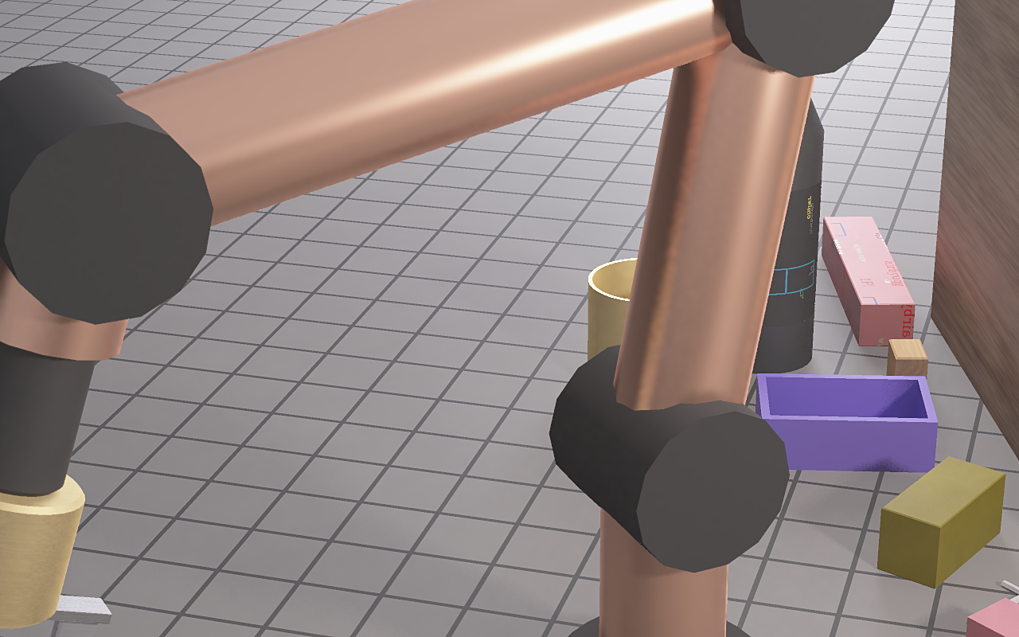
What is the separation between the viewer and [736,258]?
109.0 cm

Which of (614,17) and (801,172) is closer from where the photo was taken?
(614,17)

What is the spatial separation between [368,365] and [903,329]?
425 mm

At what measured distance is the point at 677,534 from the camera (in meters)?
1.118

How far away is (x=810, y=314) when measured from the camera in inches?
64.76

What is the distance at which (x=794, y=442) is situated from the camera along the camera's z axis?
1.491 m

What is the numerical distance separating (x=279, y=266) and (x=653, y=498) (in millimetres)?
817

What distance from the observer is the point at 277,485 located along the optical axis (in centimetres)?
148.4

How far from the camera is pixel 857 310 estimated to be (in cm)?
169.3

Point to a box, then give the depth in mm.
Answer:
[940, 521], 1335 mm

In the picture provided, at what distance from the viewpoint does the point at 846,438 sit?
148.7 cm

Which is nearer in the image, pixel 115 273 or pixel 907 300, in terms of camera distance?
pixel 115 273

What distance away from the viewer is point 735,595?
134.3 centimetres

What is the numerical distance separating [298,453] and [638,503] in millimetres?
482

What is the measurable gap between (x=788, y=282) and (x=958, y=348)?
0.505ft

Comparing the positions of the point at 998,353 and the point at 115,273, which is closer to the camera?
the point at 115,273

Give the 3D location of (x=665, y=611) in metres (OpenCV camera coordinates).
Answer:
(0.085, 0.160, 1.160)

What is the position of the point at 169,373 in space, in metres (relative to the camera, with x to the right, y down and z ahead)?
(-0.265, 0.043, 1.655)
